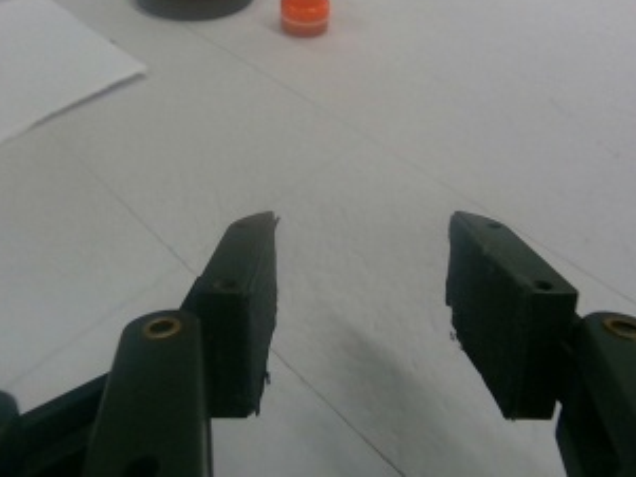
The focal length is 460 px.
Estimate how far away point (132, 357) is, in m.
0.060
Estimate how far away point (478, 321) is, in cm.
8.4
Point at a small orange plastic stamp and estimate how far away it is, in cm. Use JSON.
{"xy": [303, 5], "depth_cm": 23.3}
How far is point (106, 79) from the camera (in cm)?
20.8
